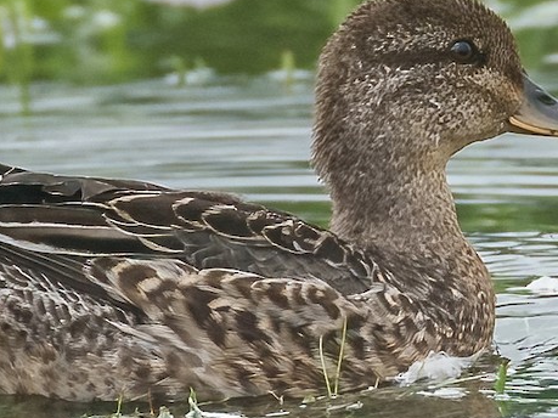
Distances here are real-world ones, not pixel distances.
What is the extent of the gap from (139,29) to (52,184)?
449cm

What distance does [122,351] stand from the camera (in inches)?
256

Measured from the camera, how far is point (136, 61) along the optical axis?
10.4 m

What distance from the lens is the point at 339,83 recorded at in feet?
23.8

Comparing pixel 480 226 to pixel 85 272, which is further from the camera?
pixel 480 226

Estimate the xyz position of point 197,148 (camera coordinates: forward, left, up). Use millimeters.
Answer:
(8829, 290, 214)

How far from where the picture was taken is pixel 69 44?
10.8 meters

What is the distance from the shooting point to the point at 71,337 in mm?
6512

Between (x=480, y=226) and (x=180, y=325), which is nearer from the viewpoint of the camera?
(x=180, y=325)

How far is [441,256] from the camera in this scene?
712 cm

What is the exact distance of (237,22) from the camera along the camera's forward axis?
1117cm

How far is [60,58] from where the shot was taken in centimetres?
1054

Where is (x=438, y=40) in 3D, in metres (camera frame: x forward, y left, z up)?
(7.36, -0.47, 0.50)

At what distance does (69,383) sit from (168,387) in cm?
26

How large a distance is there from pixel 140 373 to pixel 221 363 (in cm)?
22

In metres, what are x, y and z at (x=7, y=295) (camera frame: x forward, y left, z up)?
(6.51, 0.71, -0.23)

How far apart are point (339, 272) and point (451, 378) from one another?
415mm

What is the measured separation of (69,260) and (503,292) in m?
1.56

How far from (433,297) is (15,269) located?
3.89 feet

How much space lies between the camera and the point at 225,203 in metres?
6.77
